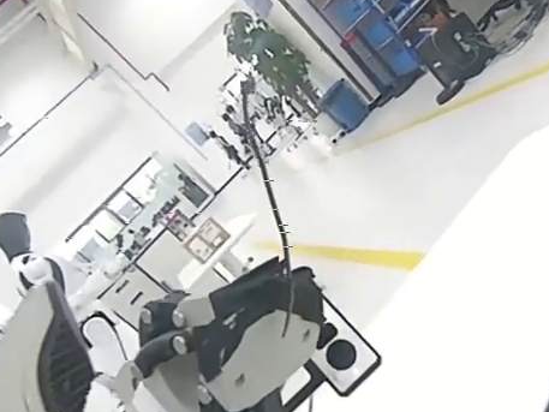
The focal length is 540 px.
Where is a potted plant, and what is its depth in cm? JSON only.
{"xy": [264, 52], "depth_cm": 578.3}
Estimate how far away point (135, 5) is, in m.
6.578
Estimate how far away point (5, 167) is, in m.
6.512
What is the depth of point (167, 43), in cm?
668.2
